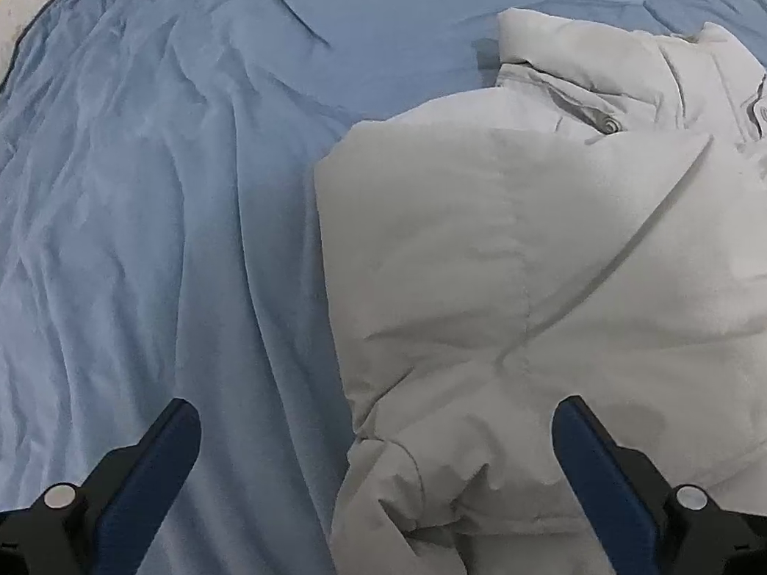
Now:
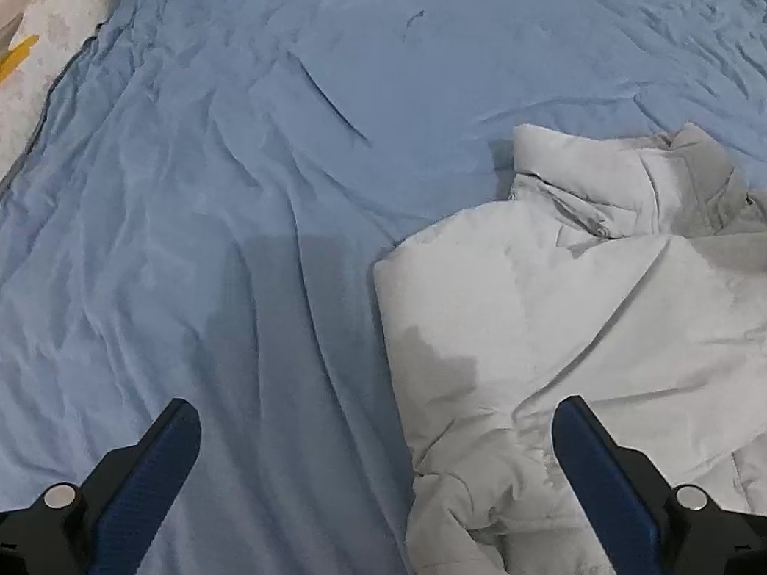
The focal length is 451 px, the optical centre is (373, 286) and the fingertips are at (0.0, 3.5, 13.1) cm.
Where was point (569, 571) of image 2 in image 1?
out of view
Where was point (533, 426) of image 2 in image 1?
[525, 377]
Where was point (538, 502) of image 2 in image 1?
[524, 495]
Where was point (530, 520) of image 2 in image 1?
[512, 519]
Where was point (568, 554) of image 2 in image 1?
[559, 568]
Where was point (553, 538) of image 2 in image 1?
[540, 545]
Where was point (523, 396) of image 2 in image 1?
[512, 336]
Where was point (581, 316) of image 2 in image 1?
[594, 227]
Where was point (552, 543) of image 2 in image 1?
[538, 552]
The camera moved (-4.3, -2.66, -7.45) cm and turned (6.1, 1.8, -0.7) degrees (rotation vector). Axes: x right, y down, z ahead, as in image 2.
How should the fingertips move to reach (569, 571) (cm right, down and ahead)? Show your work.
Same point in image 1: out of view, so can't triangulate
Estimated depth ≈ 19.2 cm
Right of the camera ≈ 10.7 cm
Down from the camera ≈ 15.6 cm
From the fingertips = (right, down, depth) - fingertips = (10.7, 15.6, 19.2) - (0.0, 3.5, 13.1) = (10.7, 12.1, 6.1) cm
Would closing now pinch that exact spot? no
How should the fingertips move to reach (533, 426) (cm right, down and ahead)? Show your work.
Same point in image 1: (525, 377)
Lens distortion: too large to triangulate
Estimated depth ≈ 24.7 cm
Right of the camera ≈ 9.5 cm
Down from the camera ≈ 8.3 cm
From the fingertips = (right, down, depth) - fingertips = (9.5, 8.3, 24.7) - (0.0, 3.5, 13.1) = (9.5, 4.8, 11.6) cm
Would closing now pinch that exact spot? no
